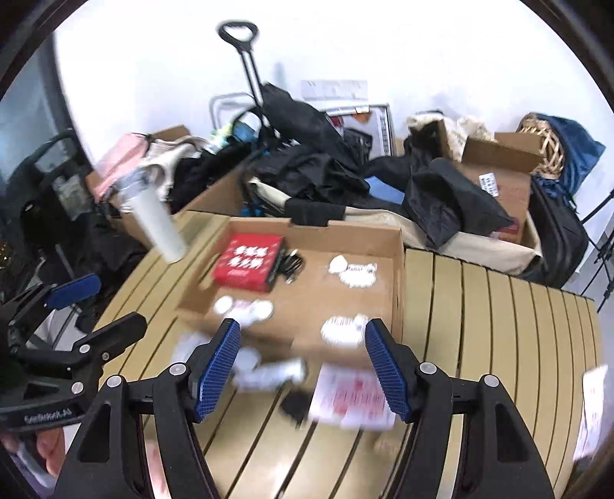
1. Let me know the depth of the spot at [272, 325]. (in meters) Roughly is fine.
About 0.34 m
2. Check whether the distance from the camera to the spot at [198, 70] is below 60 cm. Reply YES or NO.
NO
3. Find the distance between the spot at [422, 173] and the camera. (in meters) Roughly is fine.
About 0.36 m
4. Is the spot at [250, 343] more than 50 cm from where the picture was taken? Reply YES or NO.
NO
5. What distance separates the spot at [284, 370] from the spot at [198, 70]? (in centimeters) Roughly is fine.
About 122 cm
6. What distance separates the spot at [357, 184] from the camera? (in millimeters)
About 531 mm
